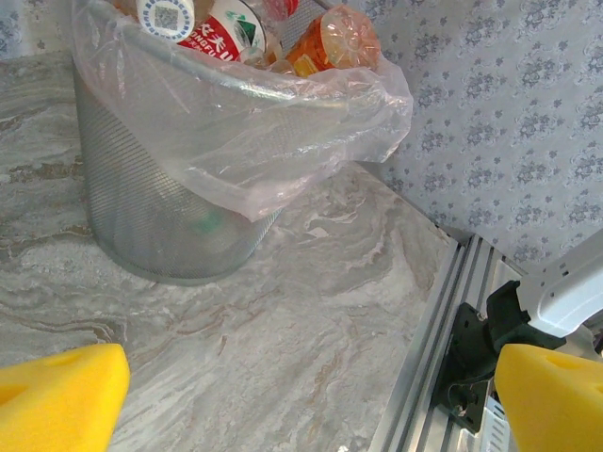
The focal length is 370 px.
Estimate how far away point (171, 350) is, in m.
0.38
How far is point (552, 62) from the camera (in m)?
0.58
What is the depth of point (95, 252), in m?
0.41
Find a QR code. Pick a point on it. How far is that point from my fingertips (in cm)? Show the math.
Where the fingertips would meet: pixel (311, 365), depth ≈ 9.3 cm
QR code: pixel (166, 16), depth ≈ 20.2 cm
Ahead = object depth - fingertip depth = 20.2 - 9.3 = 10.9 cm
Right of the fingertips ≈ -7.8 cm
Down from the fingertips ≈ -15.1 cm
Distance = sqrt(ahead^2 + right^2 + down^2) = sqrt(10.9^2 + (-7.8)^2 + (-15.1)^2) = 20.2 cm
